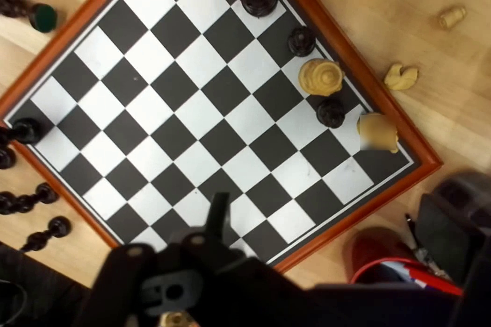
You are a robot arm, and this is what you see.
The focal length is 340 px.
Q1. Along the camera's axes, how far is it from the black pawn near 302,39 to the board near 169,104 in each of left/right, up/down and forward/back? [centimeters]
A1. 13.9 centimetres left / 5.3 centimetres down / 5.0 centimetres forward

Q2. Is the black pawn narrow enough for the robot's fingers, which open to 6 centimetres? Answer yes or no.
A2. Yes

